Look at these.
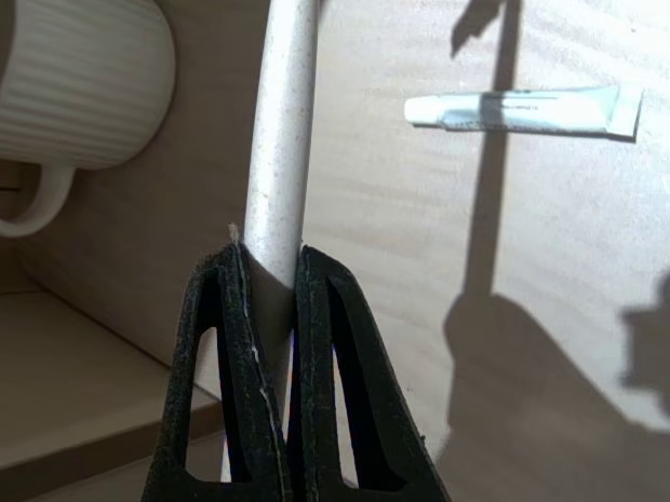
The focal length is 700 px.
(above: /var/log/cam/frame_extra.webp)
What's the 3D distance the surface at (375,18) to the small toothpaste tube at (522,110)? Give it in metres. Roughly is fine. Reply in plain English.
The surface at (375,18) and the small toothpaste tube at (522,110) sit about 0.07 m from each other.

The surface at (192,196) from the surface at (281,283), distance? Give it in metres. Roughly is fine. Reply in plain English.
The direct distance between the surface at (192,196) and the surface at (281,283) works out to 0.21 m.

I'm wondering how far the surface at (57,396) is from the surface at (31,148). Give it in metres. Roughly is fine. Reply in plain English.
The distance of the surface at (31,148) from the surface at (57,396) is about 0.10 m.

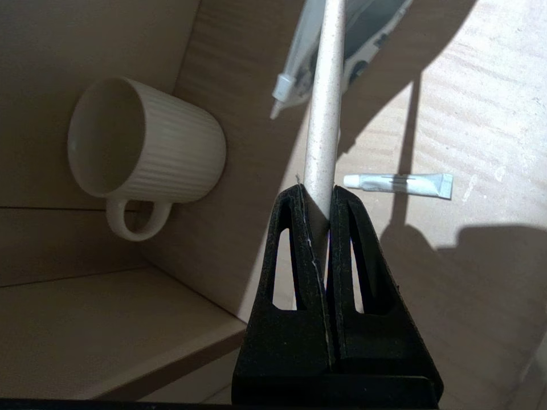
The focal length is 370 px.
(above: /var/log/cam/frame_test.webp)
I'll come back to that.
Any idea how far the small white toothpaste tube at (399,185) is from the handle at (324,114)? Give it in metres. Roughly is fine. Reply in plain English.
The vector from the small white toothpaste tube at (399,185) to the handle at (324,114) has a length of 0.15 m.

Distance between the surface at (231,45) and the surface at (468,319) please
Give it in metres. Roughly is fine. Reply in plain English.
A straight line from the surface at (231,45) to the surface at (468,319) would be 0.29 m long.

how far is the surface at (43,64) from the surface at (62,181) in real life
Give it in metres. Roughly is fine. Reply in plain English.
The Euclidean distance from the surface at (62,181) to the surface at (43,64) measures 0.09 m.

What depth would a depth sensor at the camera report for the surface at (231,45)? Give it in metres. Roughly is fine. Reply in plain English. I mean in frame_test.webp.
The camera is separated from the surface at (231,45) by 0.34 m.

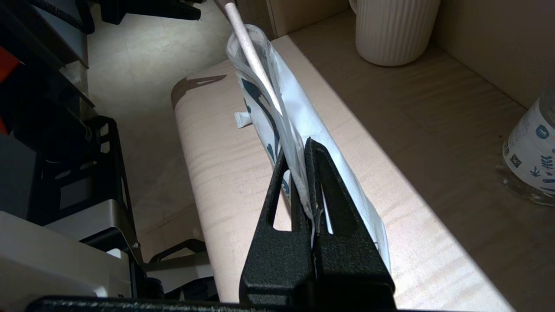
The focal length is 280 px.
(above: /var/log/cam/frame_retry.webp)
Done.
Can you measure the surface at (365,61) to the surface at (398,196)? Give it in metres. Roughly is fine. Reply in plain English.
In the real scene, the surface at (365,61) and the surface at (398,196) are separated by 0.20 m, point to point.

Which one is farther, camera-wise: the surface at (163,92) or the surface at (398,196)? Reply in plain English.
Measured from the camera, the farther of the surface at (163,92) and the surface at (398,196) is the surface at (163,92).

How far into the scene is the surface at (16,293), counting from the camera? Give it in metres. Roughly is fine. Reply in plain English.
Measured from the camera, the surface at (16,293) is 0.27 m away.

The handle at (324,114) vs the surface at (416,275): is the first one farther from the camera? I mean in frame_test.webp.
No

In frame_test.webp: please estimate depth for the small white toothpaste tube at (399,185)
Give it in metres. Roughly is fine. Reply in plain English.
The camera sees the small white toothpaste tube at (399,185) at a depth of 0.26 m.

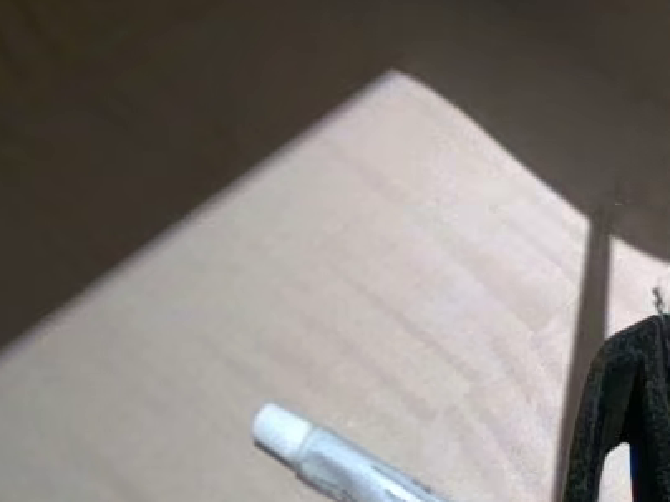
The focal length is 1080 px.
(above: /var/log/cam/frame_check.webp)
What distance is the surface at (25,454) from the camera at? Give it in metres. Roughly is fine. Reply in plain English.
The distance between the lens and the surface at (25,454) is 0.26 m.

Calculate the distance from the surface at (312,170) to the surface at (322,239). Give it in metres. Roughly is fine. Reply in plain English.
The segment joining the surface at (312,170) and the surface at (322,239) has a length of 0.02 m.

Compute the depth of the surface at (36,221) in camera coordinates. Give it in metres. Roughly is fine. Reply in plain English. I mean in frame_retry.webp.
The image puts the surface at (36,221) at a depth of 0.45 m.

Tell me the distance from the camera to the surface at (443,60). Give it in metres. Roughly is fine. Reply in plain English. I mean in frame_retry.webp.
Measured from the camera, the surface at (443,60) is 0.35 m away.

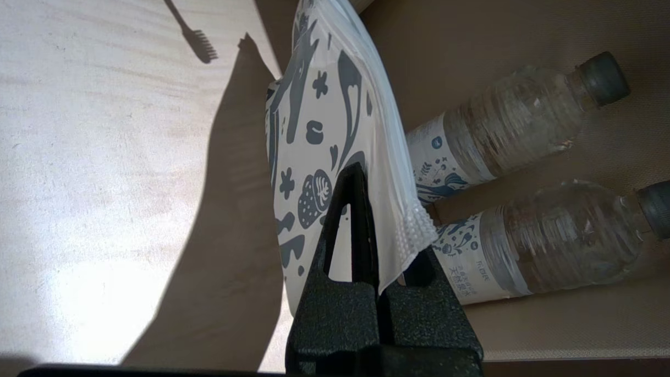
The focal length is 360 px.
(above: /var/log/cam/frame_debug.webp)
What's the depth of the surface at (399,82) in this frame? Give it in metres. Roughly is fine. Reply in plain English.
The surface at (399,82) lies at roughly 0.40 m from the camera.

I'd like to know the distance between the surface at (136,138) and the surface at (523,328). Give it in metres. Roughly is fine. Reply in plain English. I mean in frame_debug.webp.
The distance from the surface at (136,138) to the surface at (523,328) is 0.26 m.

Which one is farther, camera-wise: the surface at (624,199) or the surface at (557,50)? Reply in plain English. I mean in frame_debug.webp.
Comparing the surface at (557,50) and the surface at (624,199), the more distant object is the surface at (557,50).

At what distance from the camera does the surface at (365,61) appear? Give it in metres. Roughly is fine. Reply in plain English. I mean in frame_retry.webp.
The camera is separated from the surface at (365,61) by 0.38 m.

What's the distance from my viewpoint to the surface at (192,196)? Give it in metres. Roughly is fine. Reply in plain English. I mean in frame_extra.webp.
From where the picture was taken, the surface at (192,196) is about 0.32 m away.

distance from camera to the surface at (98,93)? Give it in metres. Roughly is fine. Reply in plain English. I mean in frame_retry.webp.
The depth of the surface at (98,93) is 1.84 m.

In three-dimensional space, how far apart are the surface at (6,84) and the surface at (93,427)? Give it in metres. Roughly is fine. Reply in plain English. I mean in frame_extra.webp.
The surface at (93,427) lies at a distance from the surface at (6,84) of about 0.13 m.

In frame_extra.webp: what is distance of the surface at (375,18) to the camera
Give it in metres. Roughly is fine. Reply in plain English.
The z-distance from the camera to the surface at (375,18) is 0.28 m.

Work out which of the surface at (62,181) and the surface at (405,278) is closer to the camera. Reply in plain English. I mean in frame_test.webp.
Of the surface at (62,181) and the surface at (405,278), the camera is closer to the surface at (405,278).

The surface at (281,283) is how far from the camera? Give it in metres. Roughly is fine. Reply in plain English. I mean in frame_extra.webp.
Measured from the camera, the surface at (281,283) is 0.12 m away.

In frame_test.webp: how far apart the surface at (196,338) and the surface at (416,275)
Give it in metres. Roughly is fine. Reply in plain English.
The vector from the surface at (196,338) to the surface at (416,275) has a length of 0.17 m.

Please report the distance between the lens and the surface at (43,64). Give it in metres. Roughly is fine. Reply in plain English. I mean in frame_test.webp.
The surface at (43,64) sits 0.29 m from the camera.

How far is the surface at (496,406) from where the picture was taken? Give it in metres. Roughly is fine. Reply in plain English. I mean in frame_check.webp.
The image puts the surface at (496,406) at a depth of 0.26 m.

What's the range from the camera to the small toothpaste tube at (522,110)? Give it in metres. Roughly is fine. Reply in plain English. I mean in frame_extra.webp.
Relative to the camera, the small toothpaste tube at (522,110) sits at a depth of 0.25 m.

